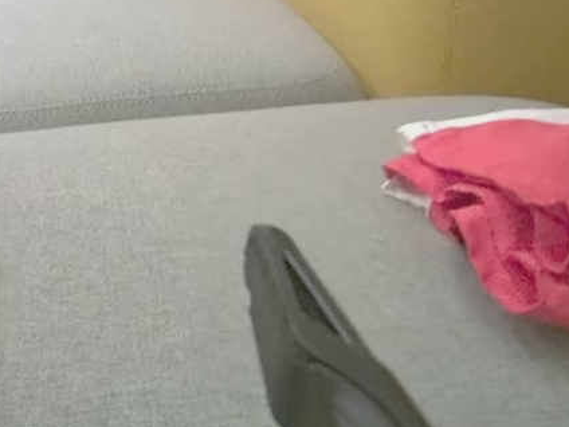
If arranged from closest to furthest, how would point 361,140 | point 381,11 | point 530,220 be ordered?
point 530,220 → point 361,140 → point 381,11

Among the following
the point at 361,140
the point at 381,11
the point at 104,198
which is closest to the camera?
the point at 104,198

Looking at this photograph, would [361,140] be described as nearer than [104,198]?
No

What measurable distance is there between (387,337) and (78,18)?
2.034 ft

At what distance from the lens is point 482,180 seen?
1.028 ft

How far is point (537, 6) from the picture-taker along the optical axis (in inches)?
24.57

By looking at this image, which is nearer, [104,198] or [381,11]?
[104,198]

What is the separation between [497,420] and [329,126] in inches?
9.94

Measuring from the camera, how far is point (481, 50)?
0.644 metres

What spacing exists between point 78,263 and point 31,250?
0.089 ft

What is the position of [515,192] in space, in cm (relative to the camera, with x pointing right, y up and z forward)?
(8.6, 0.8, 28.7)

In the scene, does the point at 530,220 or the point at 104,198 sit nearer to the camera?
the point at 530,220

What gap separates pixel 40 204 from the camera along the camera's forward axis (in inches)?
13.38

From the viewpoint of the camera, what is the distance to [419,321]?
28.7 centimetres

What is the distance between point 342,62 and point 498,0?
0.525 feet

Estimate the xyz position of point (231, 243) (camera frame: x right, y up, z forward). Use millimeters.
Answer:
(-25, -14, 321)

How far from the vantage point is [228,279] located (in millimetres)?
296

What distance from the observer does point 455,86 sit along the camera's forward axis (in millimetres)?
663

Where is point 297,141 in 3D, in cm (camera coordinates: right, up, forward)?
(0.7, 4.5, 43.4)

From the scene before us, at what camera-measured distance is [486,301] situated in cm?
30.2

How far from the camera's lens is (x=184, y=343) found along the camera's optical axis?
0.261m

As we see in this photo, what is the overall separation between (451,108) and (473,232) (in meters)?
0.247

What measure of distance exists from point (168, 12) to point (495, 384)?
635mm
